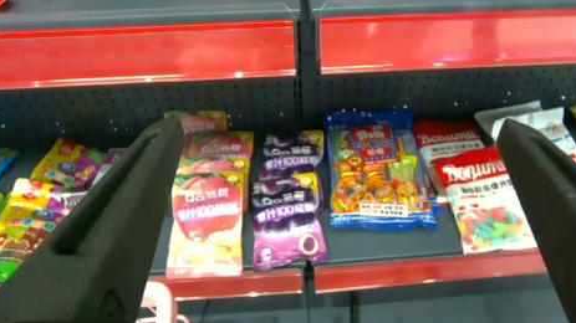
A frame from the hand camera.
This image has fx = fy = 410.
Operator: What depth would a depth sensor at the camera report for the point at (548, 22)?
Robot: 12.2in
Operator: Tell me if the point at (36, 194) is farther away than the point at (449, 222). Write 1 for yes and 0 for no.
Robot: 1
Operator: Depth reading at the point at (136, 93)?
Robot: 31.0in
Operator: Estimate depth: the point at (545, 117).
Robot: 28.2in
